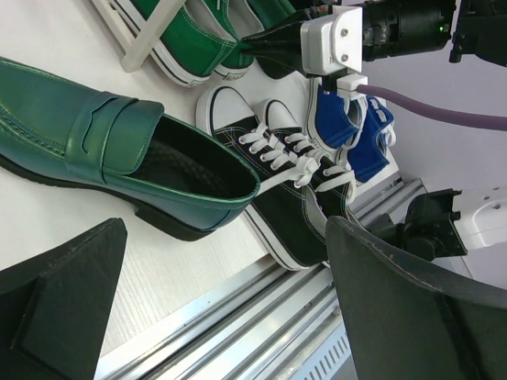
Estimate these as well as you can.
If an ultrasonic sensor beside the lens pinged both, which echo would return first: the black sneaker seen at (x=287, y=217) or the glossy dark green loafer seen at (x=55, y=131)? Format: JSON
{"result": "the glossy dark green loafer"}

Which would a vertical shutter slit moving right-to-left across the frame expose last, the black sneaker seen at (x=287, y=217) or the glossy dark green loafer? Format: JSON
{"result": "the glossy dark green loafer"}

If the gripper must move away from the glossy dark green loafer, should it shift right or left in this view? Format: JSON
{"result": "right"}

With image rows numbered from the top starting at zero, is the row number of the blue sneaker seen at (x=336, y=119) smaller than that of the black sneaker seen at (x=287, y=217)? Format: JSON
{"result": "yes"}

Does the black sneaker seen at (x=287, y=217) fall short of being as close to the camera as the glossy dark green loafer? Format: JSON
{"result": "yes"}

